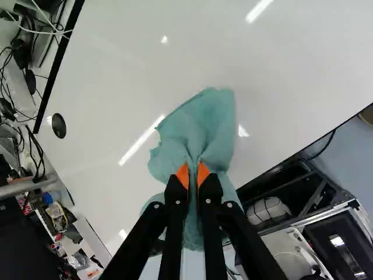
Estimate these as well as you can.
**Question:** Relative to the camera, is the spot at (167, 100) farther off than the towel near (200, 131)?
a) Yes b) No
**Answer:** a)

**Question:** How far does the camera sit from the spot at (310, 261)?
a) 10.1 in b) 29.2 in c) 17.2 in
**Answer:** c)

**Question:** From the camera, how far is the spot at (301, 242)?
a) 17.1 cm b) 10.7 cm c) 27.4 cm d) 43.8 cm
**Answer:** d)

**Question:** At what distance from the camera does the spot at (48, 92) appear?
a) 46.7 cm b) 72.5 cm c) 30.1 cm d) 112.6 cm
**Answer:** a)

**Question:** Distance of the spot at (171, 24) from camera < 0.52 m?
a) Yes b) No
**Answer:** a)

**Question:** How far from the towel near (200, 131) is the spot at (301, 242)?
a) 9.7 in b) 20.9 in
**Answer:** b)

